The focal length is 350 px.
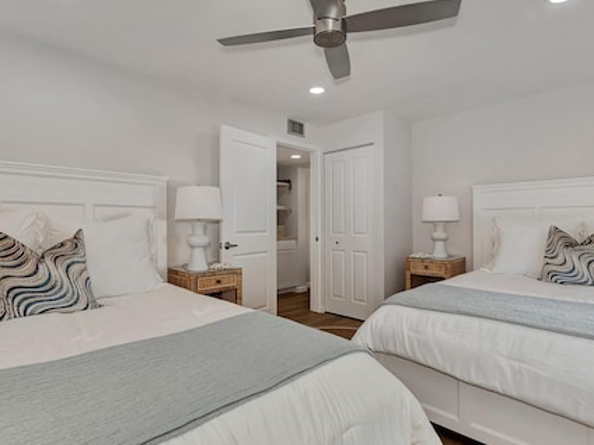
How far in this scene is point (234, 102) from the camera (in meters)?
3.59

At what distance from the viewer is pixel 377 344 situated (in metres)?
2.04

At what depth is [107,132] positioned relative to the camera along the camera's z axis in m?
2.75

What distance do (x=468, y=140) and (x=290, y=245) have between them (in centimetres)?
300

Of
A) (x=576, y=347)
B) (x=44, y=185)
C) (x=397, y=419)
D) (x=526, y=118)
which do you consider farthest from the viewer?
(x=526, y=118)

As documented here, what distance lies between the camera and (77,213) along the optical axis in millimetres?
2490

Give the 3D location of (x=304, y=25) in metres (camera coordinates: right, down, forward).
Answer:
(0.05, -1.22, 2.15)

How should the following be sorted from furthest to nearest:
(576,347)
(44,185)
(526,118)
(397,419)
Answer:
1. (526,118)
2. (44,185)
3. (576,347)
4. (397,419)

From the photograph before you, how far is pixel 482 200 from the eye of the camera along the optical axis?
12.0ft

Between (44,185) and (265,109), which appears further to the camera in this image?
(265,109)

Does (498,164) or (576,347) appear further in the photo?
(498,164)

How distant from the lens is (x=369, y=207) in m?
4.01

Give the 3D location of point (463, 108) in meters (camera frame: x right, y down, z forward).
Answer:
(1.82, -1.25, 3.79)

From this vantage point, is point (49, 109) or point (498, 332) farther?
point (49, 109)

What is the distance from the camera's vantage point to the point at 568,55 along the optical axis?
2.58m

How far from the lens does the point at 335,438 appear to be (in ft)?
3.14

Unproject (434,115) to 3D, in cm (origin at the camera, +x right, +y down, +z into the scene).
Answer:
(161, -125, 405)

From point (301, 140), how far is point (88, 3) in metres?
2.62

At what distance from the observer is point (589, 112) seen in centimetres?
311

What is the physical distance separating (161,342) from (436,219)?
122 inches

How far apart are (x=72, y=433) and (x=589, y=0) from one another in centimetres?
296

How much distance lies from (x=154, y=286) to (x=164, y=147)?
139cm

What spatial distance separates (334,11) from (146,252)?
1782mm
